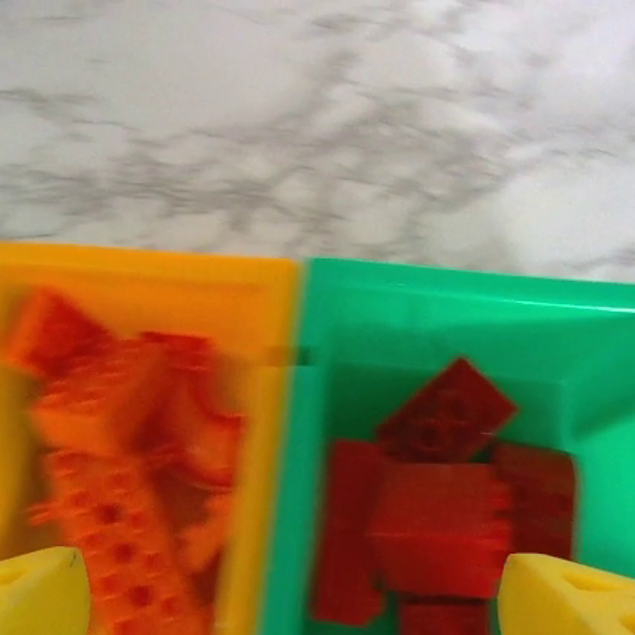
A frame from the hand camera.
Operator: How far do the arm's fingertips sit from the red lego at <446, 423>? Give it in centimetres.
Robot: 14.7cm
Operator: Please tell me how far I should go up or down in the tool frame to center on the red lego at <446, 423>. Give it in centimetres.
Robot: down by 4.6cm
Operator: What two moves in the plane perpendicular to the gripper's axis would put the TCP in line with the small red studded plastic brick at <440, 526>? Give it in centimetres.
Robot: right by 4.6cm / down by 5.3cm
